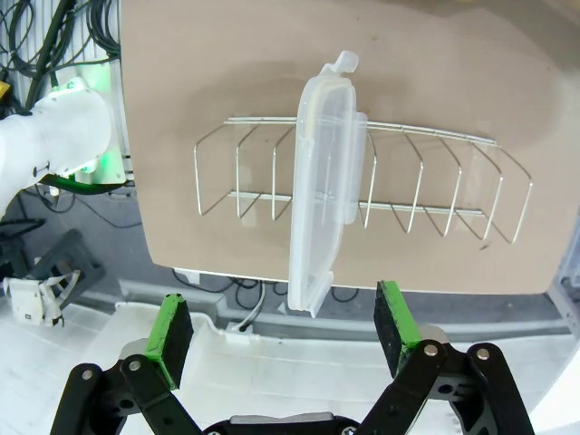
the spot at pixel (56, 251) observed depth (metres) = 1.616
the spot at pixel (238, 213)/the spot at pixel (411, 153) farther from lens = spot at pixel (238, 213)
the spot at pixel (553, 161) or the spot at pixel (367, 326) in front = spot at pixel (553, 161)
